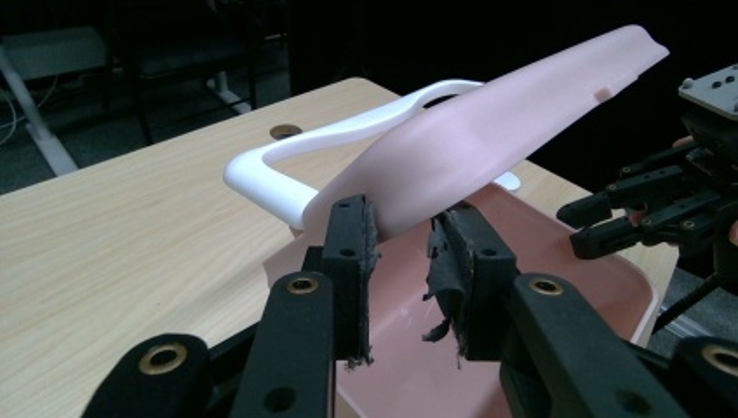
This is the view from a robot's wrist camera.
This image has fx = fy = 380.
the surface at [690, 269] vs the surface at [674, 155] nearer - The surface at [674, 155]
relative depth the surface at [375, 100] wrt the surface at [227, 126] - 11.7 cm
farther of the surface at [235, 312] and the surface at [737, 218] - The surface at [235, 312]
depth reading for the surface at [347, 385] - 30.9 cm
